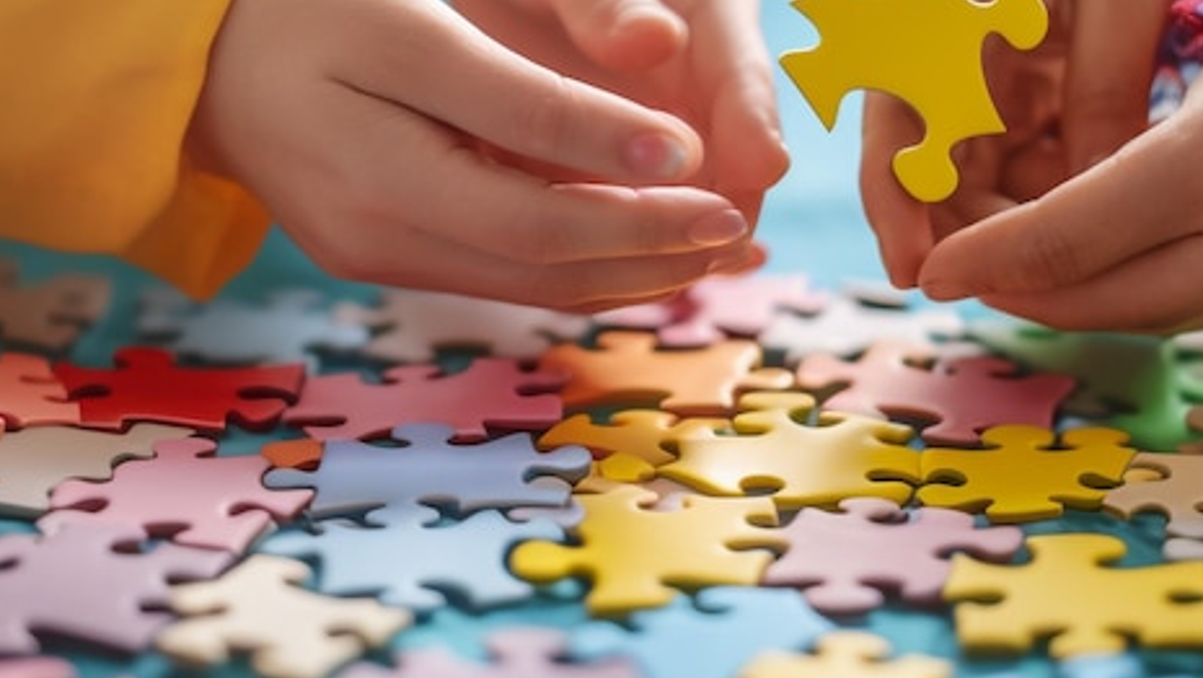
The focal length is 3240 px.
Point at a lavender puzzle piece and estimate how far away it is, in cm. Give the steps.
Location: (438, 472)
Endpoints: (265, 480), (588, 467)
Size in pixels = sqrt((588 - 265)^2 + (480 - 467)^2) = 323 px
Real size ≈ 6.3 cm
Depth = focal length * real size / size in pixels = 3240 * 6.3 / 323 = 63.2 cm
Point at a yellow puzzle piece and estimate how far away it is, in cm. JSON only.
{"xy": [917, 50], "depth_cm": 67.4}
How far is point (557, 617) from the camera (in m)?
0.593
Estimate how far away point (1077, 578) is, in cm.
60.1
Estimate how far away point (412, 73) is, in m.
0.663
